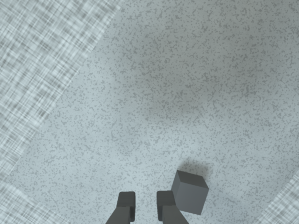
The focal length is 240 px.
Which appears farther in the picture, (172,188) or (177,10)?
(172,188)

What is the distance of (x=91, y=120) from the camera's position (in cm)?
20.7

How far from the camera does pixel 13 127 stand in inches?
8.17

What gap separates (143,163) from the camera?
0.214 metres

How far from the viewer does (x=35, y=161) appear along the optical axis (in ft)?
0.696

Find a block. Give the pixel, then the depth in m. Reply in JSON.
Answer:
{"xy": [189, 192], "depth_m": 0.193}

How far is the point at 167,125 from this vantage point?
8.21 inches

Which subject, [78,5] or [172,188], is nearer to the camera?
[78,5]

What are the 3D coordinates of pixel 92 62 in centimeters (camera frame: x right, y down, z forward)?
(-4.7, -4.1, 19.9)

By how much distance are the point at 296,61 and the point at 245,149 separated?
8.5 centimetres

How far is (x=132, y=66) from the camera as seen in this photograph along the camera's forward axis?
200 millimetres

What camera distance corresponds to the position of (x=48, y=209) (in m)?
0.220

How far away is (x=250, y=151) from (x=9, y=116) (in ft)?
0.701

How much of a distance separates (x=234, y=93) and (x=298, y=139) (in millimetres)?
73

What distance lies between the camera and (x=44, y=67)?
200 mm

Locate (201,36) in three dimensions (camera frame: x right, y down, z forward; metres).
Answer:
(0.043, -0.062, 0.197)

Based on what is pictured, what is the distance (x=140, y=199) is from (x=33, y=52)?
0.158m
